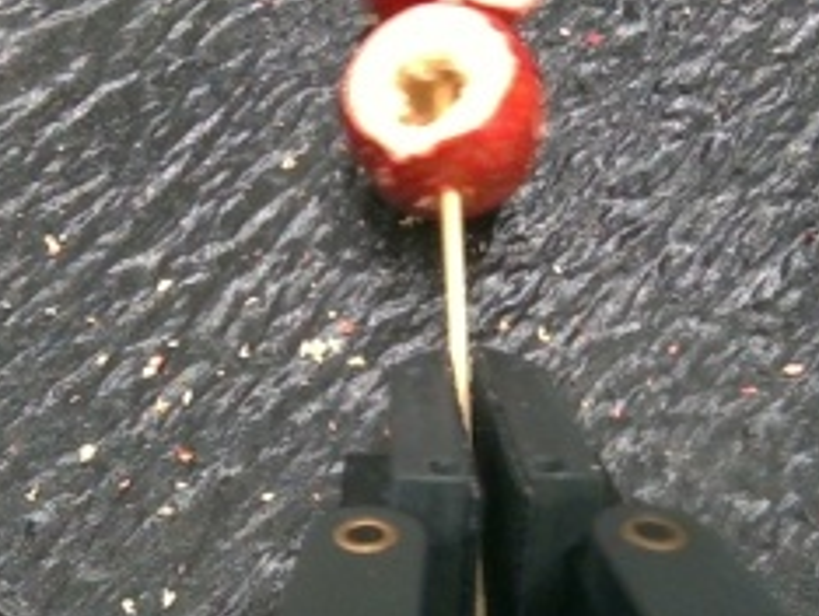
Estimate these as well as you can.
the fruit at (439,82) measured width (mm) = 26
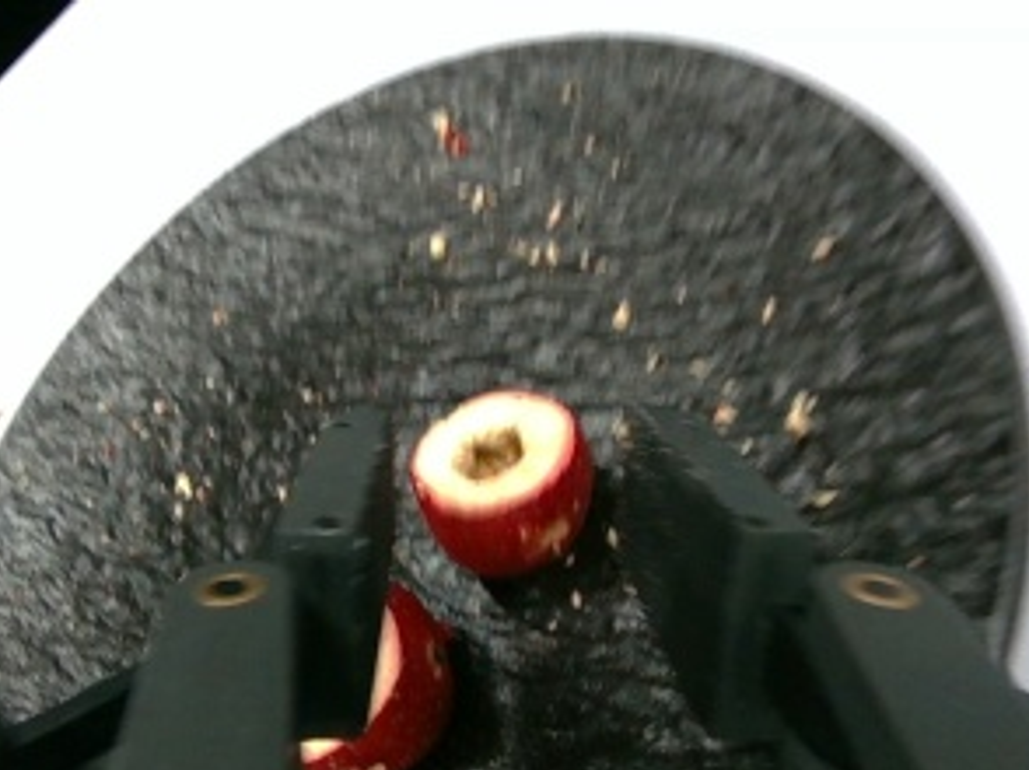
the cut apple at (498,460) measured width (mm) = 28
